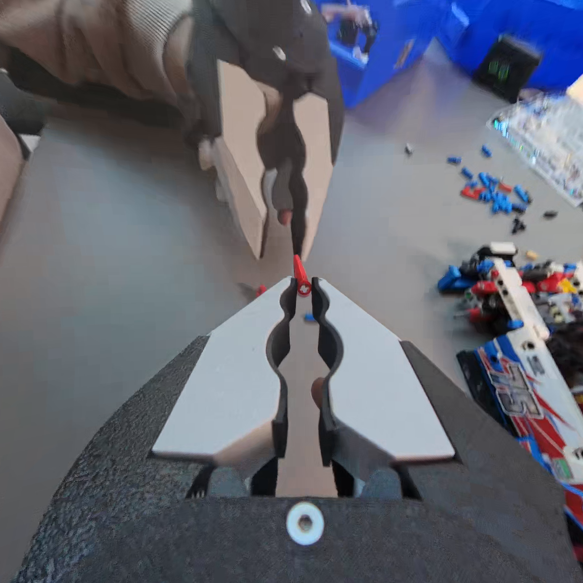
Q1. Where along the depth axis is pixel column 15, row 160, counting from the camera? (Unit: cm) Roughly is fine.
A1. ~24 centimetres

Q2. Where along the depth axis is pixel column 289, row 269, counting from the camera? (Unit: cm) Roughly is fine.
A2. ~24 centimetres

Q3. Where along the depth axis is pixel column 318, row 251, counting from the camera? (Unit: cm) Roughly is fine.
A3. ~26 centimetres

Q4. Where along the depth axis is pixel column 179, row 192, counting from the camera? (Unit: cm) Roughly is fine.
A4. ~26 centimetres

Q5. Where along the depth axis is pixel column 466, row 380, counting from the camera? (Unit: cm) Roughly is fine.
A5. ~22 centimetres

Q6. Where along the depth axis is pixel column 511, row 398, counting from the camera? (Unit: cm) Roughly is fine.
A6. ~19 centimetres

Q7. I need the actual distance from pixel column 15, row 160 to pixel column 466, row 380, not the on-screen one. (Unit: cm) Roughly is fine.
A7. ~36 centimetres

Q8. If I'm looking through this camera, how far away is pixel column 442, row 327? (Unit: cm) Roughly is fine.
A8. ~24 centimetres

